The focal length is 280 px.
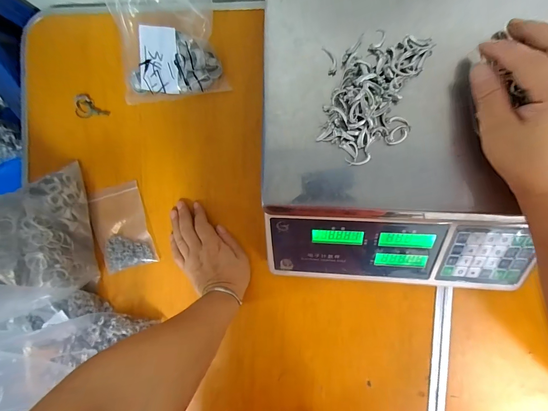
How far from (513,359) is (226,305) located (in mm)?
379

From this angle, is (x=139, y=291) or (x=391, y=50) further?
(x=139, y=291)

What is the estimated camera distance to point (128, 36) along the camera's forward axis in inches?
13.91

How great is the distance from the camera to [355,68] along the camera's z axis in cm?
25.5

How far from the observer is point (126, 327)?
401mm

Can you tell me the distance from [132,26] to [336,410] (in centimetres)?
57.4

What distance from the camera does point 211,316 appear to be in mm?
309

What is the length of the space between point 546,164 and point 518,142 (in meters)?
0.023

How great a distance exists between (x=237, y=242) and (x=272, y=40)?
25.0cm

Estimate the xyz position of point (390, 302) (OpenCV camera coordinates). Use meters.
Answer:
(0.158, 0.131, 0.386)

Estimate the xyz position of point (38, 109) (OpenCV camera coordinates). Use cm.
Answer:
(-32.8, -13.4, 39.6)

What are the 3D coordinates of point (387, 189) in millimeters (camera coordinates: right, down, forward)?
(110, -16, 276)

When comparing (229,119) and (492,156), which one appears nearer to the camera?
(492,156)

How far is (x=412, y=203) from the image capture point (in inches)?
11.01

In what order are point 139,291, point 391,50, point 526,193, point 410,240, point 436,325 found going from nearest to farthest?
1. point 526,193
2. point 391,50
3. point 410,240
4. point 436,325
5. point 139,291

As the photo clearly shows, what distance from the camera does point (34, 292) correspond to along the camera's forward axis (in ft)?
1.175

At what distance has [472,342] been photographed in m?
0.374

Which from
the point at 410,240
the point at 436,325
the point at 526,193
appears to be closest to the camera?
the point at 526,193

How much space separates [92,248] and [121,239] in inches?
1.65

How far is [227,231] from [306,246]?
0.401 ft

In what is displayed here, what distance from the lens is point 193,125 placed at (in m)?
0.400

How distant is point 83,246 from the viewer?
39.2 cm
